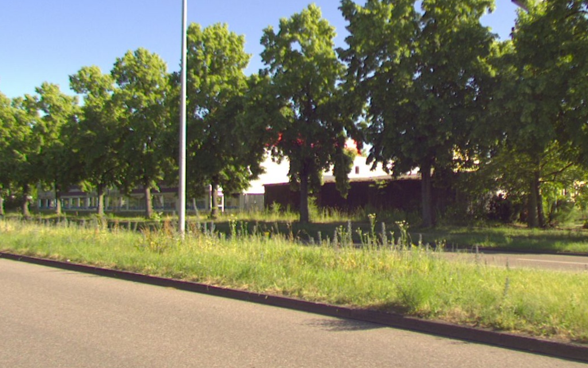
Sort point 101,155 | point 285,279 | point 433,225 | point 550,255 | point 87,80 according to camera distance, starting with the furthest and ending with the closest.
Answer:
1. point 87,80
2. point 101,155
3. point 433,225
4. point 550,255
5. point 285,279

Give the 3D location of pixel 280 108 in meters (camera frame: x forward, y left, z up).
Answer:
(39.85, 0.89, 5.05)

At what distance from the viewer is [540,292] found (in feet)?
25.1

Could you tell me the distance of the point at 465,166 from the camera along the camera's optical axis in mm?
33824

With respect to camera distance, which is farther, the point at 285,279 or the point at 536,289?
the point at 285,279

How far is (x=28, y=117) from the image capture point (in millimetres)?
67482

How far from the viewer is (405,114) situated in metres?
28.9

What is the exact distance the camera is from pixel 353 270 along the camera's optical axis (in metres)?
9.83

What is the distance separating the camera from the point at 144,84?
51.3m

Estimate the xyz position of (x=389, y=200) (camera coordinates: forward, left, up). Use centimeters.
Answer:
(4380, -743, -119)

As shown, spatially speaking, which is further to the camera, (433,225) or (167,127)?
(167,127)

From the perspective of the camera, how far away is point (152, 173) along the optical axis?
50.8 metres

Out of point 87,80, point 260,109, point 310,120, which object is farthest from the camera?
point 87,80

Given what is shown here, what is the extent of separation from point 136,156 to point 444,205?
26.4 metres

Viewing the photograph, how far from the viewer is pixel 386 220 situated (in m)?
39.2

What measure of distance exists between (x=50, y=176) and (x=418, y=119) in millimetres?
43458

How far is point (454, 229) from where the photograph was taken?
34.1m

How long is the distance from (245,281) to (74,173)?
53279 millimetres

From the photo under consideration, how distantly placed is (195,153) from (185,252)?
109 ft

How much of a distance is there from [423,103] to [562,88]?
7117 millimetres

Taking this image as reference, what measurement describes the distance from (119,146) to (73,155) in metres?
4.53

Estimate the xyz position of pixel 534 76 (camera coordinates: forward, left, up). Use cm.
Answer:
(2831, -1232, 536)

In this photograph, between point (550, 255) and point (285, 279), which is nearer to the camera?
point (285, 279)
